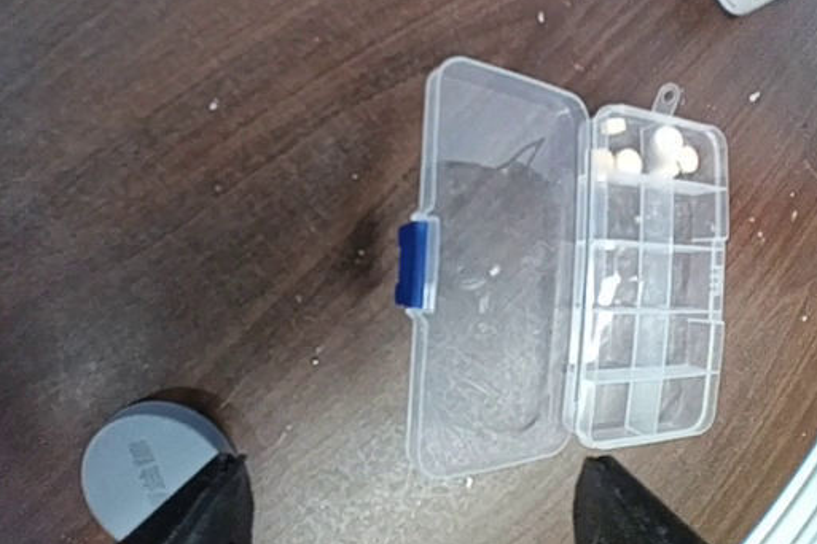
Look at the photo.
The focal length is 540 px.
If you trim the photo inward from its left edge, which gets cut off first, the grey cap @ (156, 444) or the lid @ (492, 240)?
Answer:
The grey cap.
Which side should I shove the grey cap @ (156, 444) from, left or right, so it slides out of the frame across the more distant side edge?
Answer:
Left.
If this photo were rotated 180 degrees, which would then sit nearer the top edge, the lid or the grey cap @ (156, 444)?
Answer:
The grey cap.
If the photo were rotated 90 degrees clockwise, which would be further left: the grey cap @ (156, 444) or the lid?
Answer:
The grey cap.
